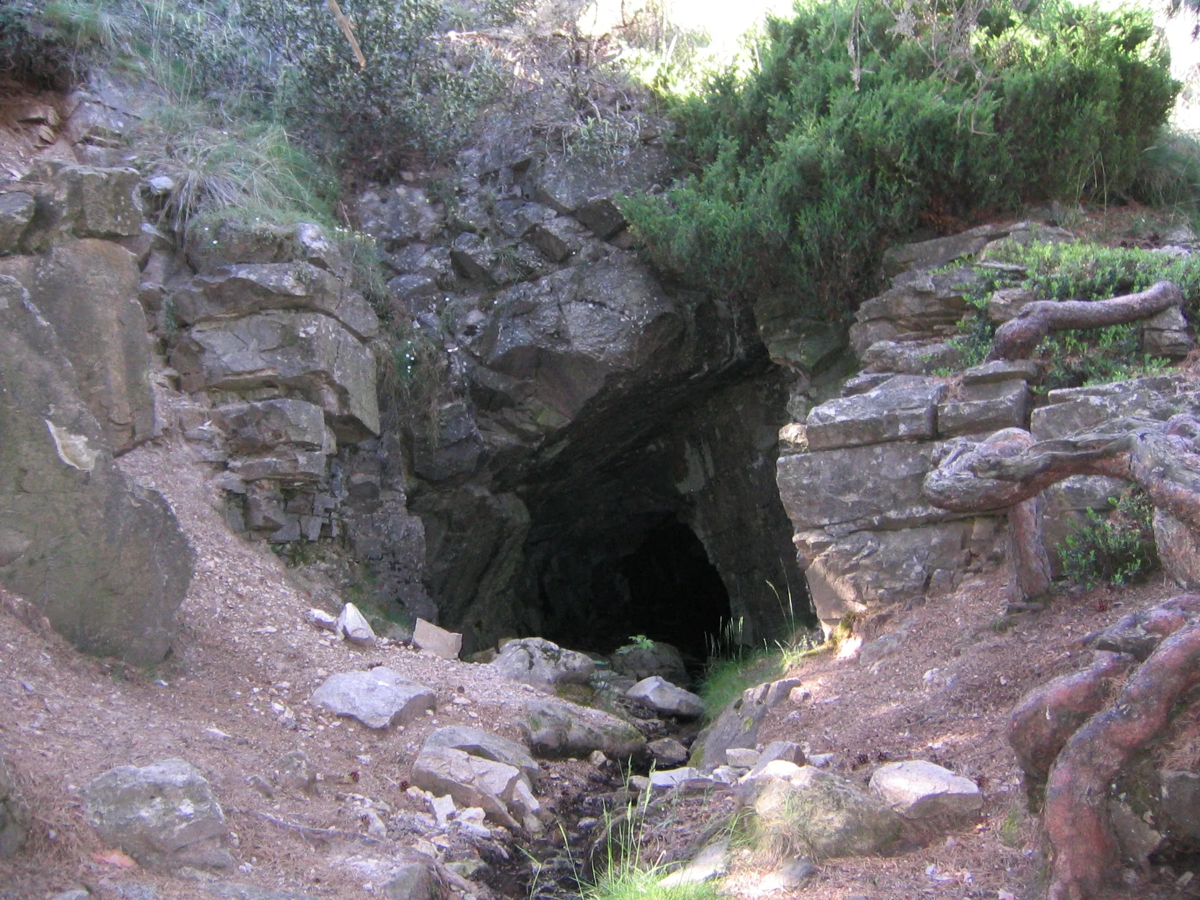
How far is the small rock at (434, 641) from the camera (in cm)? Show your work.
Edge pixels: (414, 630), (461, 649)
Real size ≈ 37.1 cm
Size in pixels = √((461 − 414)² + (649 − 630)²) = 51 px
Focal length ≈ 1010 px
Distance = focal length × real size / size in pixels = 1010 × 37.1 / 51 = 734.7 cm
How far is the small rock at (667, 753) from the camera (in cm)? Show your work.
Edge pixels: (646, 752), (688, 752)
Real size ≈ 26.7 cm
Size in pixels = 688 − 646 = 42 px
Distance = focal length × real size / size in pixels = 1010 × 26.7 / 42 = 642.1 cm
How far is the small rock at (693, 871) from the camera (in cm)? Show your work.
Edge pixels: (658, 885), (729, 854)
Real size ≈ 27.8 cm
Size in pixels = √((729 − 658)² + (885 − 854)²) = 77 px
Distance = focal length × real size / size in pixels = 1010 × 27.8 / 77 = 364.6 cm
